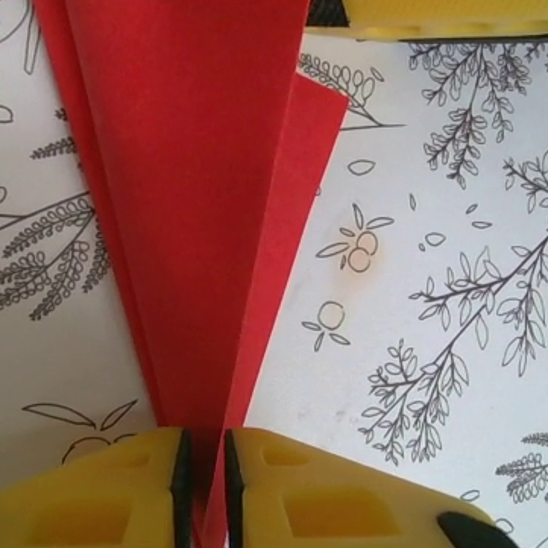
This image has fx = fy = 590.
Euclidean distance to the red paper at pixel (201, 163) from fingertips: 0.05 m.
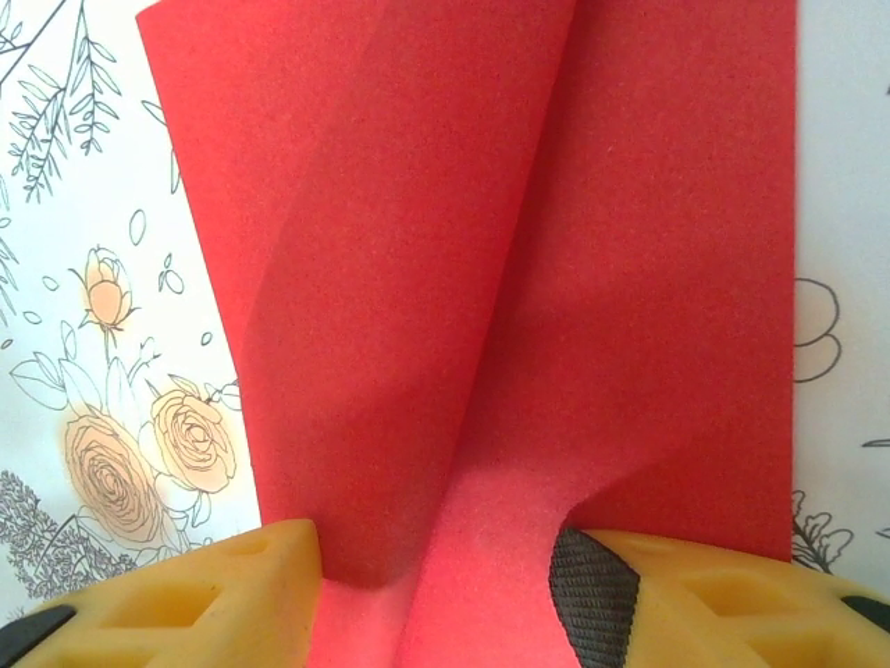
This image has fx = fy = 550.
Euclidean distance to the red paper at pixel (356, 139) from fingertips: 0.07 m.
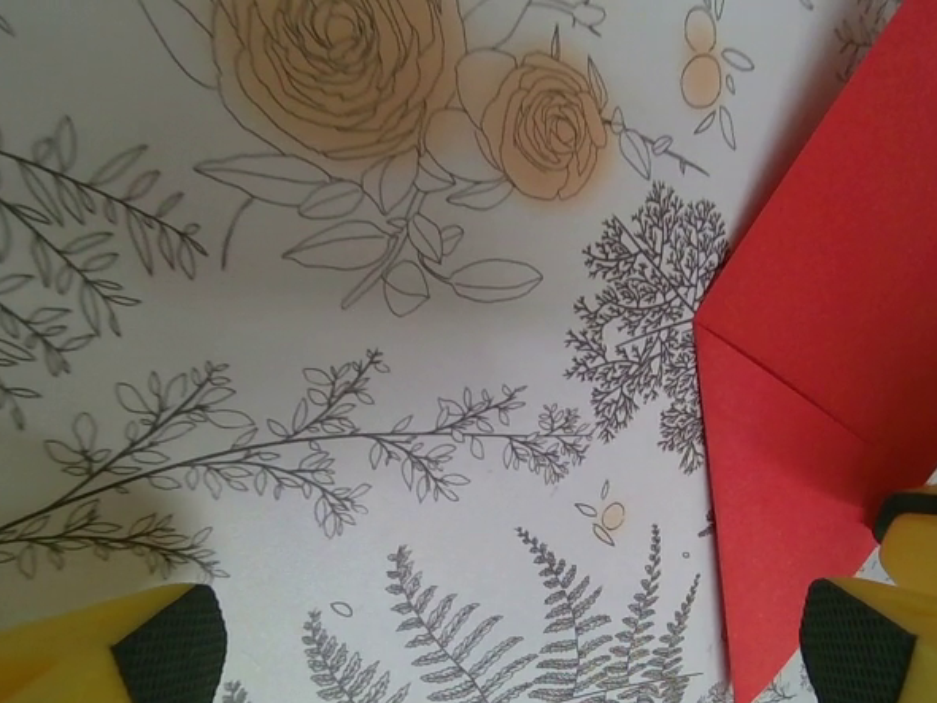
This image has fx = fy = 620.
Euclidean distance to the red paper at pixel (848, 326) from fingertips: 0.12 m.
